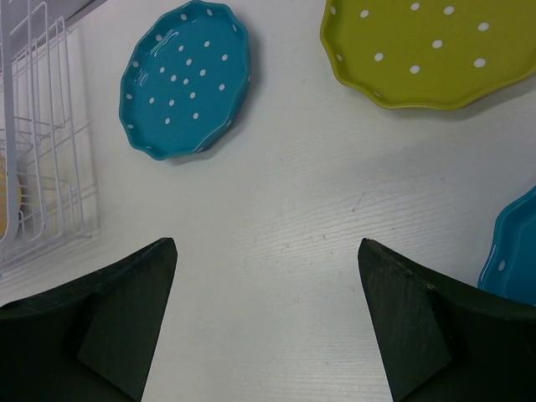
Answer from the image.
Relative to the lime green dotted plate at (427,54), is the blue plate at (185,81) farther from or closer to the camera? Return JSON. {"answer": "farther"}
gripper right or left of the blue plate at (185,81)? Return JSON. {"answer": "right"}
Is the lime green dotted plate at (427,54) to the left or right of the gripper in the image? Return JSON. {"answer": "right"}
